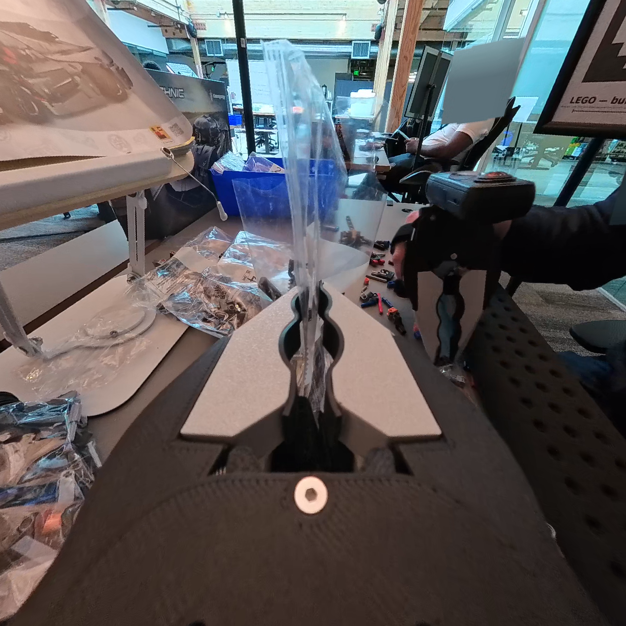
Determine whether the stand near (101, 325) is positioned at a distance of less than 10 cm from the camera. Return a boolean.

false

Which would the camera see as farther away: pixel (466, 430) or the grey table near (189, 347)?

the grey table near (189, 347)

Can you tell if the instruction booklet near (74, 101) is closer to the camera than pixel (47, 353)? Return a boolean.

true

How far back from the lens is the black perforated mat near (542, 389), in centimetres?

24.8 cm

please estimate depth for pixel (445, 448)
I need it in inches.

2.4 in

